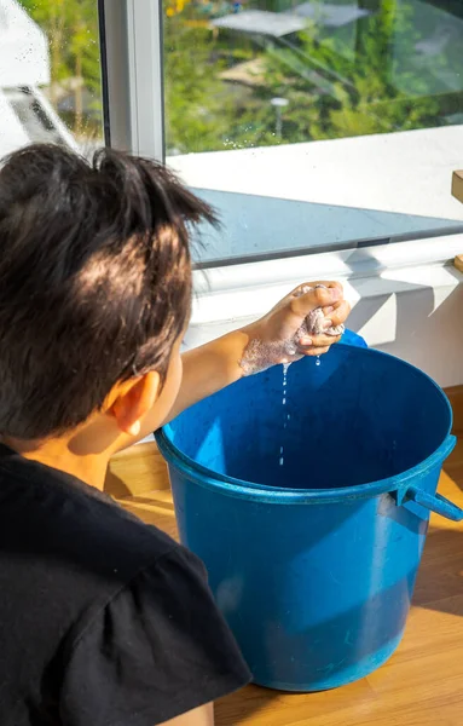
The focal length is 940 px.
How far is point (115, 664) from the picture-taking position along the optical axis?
0.61 meters

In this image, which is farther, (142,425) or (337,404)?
(337,404)

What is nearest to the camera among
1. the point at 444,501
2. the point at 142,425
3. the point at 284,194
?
the point at 142,425

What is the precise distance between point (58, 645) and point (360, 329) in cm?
99

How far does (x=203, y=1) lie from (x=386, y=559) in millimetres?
811

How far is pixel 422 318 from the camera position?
5.03 ft

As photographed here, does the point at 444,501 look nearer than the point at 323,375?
Yes

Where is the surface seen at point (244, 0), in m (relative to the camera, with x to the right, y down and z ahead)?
(0.02, -0.52, 1.35)

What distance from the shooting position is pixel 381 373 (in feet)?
4.04

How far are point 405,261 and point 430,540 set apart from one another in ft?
1.48

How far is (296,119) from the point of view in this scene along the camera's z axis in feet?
4.86

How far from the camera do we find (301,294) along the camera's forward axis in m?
1.04

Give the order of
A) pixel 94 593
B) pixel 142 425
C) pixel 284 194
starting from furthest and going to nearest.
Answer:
pixel 284 194, pixel 142 425, pixel 94 593

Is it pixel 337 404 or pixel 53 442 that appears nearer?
pixel 53 442

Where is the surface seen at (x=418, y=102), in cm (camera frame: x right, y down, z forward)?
(31, -43, 154)

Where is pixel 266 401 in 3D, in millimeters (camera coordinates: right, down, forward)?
(48, 52, 1284)

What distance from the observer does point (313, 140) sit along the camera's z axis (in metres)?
1.50

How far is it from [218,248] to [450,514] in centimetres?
65

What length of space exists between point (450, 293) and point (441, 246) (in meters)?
0.09

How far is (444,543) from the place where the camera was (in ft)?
4.65

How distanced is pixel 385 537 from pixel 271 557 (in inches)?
5.0

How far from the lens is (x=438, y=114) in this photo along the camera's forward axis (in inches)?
61.7

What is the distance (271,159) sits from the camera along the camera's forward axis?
4.89ft
